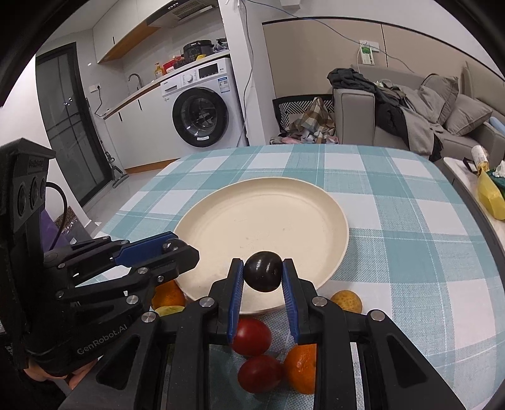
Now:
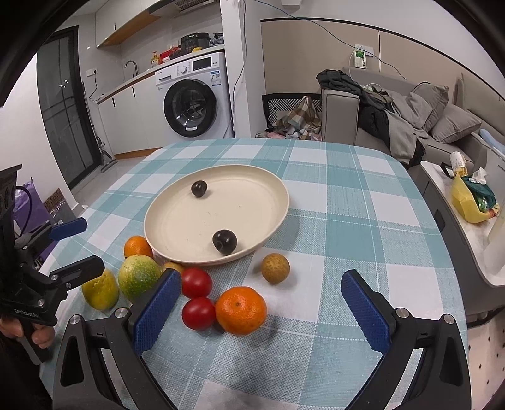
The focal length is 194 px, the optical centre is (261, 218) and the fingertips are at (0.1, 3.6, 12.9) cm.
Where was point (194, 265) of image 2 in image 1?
[247, 316]
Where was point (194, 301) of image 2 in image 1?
[253, 361]
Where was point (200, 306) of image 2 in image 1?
[261, 366]
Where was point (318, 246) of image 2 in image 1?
[381, 272]
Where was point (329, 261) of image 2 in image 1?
[395, 289]
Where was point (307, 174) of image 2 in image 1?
[349, 184]
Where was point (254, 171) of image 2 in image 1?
[292, 184]
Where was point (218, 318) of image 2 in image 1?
[294, 382]
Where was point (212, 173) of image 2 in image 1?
[243, 188]
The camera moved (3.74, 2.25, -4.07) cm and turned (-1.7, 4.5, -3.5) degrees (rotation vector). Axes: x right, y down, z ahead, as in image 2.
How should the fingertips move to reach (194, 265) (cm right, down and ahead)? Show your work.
Match in image 1: (247, 316)
Lens distortion: too large to triangulate
Depth by eye ≈ 17.7 cm
Right of the camera ≈ -6.5 cm
Down from the camera ≈ 4.6 cm
Offset = (right, down, depth) − fingertips = (-6.5, 4.6, 17.7) − (0.1, 3.6, 12.9) = (-6.6, 1.0, 4.8) cm
Would the fingertips close on that exact spot? no
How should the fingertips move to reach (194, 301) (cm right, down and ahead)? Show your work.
Match in image 1: (253, 361)
Lens distortion: too large to triangulate
Depth by eye ≈ 14.3 cm
Right of the camera ≈ -5.5 cm
Down from the camera ≈ 6.9 cm
Offset = (right, down, depth) − fingertips = (-5.5, 6.9, 14.3) − (0.1, 3.6, 12.9) = (-5.6, 3.3, 1.4) cm
Would the fingertips close on that exact spot? no
